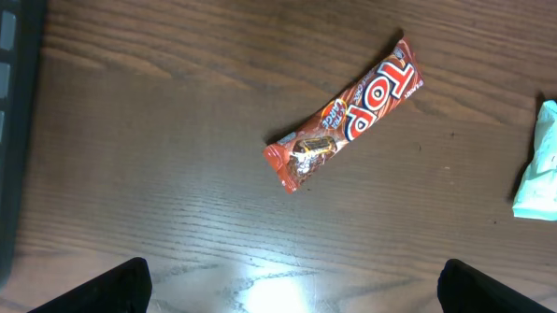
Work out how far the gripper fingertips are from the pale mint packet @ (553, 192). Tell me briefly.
approx 362 mm

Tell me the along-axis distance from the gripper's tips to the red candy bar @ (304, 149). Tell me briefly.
Around 190 mm to go.

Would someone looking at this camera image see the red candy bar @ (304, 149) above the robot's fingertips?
Yes.

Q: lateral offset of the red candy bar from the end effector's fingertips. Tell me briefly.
Best guess: 10 mm to the right.

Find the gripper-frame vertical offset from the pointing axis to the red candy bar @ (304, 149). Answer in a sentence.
Go 36 mm down.

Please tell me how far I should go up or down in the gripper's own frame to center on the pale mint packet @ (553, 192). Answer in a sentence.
The gripper should go 93 mm down.

